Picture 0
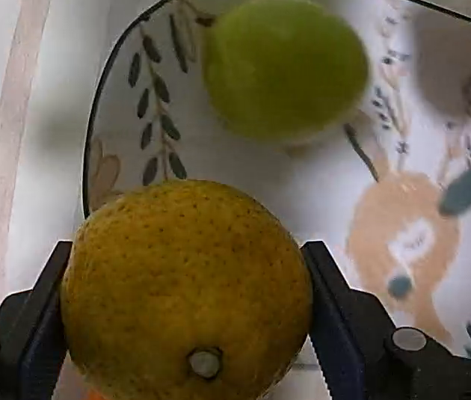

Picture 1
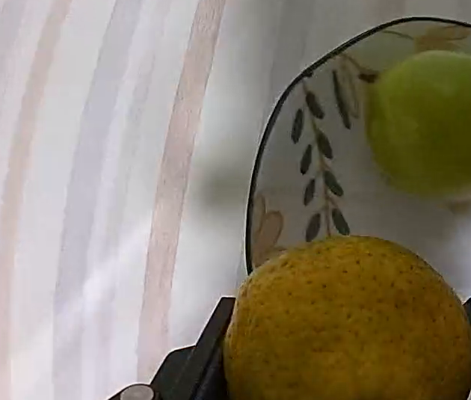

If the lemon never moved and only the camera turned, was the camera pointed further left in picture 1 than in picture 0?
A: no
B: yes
B
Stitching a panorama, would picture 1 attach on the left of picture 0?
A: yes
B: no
A
